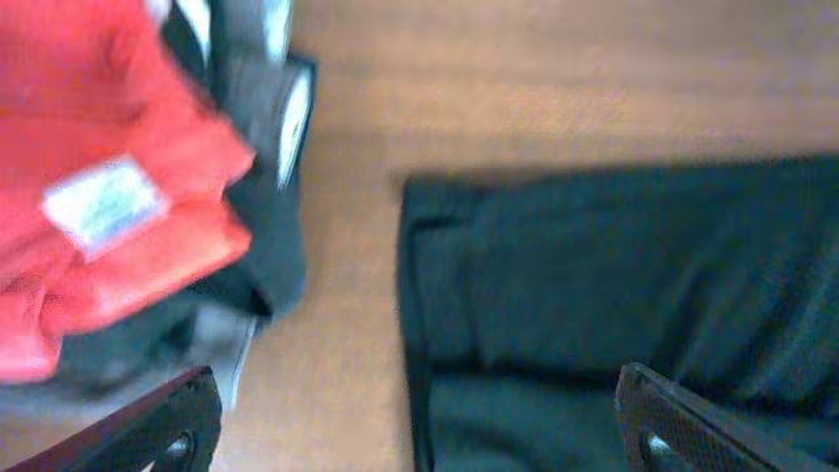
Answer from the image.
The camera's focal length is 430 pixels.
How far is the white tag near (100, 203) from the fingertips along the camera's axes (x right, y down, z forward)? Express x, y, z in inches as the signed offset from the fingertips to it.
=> (-5.1, -1.9, 3.0)
